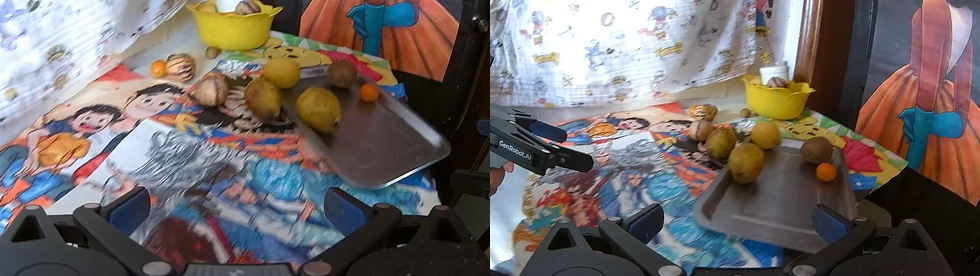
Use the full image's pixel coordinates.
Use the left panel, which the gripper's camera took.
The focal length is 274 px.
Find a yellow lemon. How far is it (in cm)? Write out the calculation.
Pixel: (281, 72)
Edges: (267, 61), (296, 81)
Apparent size = sqrt((296 - 267)**2 + (81 - 61)**2) = 35 px
Physical size ~ 6.1 cm
Depth = focal length * physical size / apparent size = 274 * 6.1 / 35 = 47.8 cm
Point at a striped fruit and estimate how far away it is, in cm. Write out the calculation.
Pixel: (180, 66)
Edges: (179, 82), (180, 53)
Apparent size = sqrt((180 - 179)**2 + (82 - 53)**2) = 29 px
Physical size ~ 4.9 cm
Depth = focal length * physical size / apparent size = 274 * 4.9 / 29 = 46.3 cm
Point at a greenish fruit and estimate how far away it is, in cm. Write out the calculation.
Pixel: (263, 98)
Edges: (247, 85), (280, 114)
Apparent size = sqrt((280 - 247)**2 + (114 - 85)**2) = 44 px
Physical size ~ 6.0 cm
Depth = focal length * physical size / apparent size = 274 * 6.0 / 44 = 37.4 cm
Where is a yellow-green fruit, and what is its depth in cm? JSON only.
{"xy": [318, 109], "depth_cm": 33.5}
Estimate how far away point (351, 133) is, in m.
0.357
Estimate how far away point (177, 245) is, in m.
0.195
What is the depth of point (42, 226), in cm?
6.7
